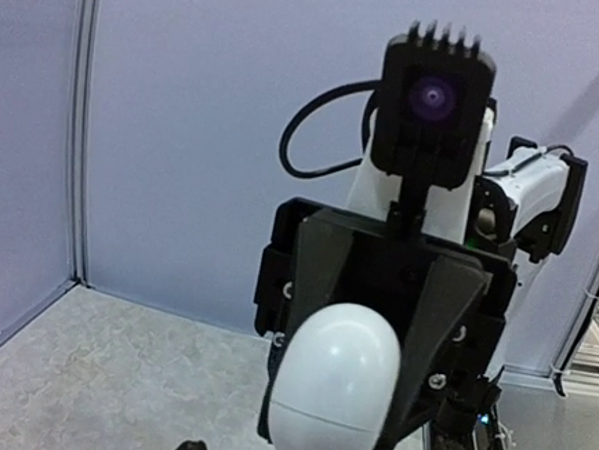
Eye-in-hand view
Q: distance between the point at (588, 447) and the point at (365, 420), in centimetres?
81.7 centimetres.
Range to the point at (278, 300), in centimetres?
19.5 centimetres.
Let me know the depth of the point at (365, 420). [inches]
3.3 inches.
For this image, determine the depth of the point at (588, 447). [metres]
0.642 metres.
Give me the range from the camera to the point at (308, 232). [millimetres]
164 millimetres.
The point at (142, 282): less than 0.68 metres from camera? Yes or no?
No.
